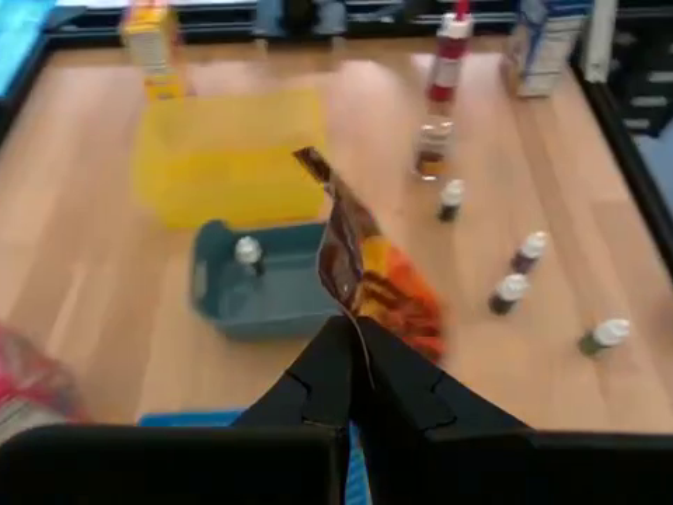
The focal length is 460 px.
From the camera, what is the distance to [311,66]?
60.9cm

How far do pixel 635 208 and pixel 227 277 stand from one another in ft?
1.36

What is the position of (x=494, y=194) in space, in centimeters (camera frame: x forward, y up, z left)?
(48.7, 6.1, -16.4)

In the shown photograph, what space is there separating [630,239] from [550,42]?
229 mm

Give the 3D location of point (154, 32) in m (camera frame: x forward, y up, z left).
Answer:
(0.453, 0.225, 0.186)

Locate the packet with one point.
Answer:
(394, 292)

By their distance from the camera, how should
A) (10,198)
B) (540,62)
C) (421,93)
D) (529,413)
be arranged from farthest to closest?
(421,93) > (540,62) > (10,198) > (529,413)

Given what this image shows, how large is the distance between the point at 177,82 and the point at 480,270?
1.252ft

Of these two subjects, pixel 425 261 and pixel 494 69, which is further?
pixel 494 69

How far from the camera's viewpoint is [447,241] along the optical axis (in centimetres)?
45.3

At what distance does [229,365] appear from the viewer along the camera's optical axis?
0.38 meters

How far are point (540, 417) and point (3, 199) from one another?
575 mm

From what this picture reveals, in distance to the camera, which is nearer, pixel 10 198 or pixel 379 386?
pixel 379 386

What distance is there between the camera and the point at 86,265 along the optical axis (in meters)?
0.43

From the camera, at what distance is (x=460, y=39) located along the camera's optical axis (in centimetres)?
50.2

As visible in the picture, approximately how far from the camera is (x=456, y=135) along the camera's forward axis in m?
0.54

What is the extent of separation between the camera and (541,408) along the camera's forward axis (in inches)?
14.41

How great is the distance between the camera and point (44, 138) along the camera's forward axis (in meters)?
0.53
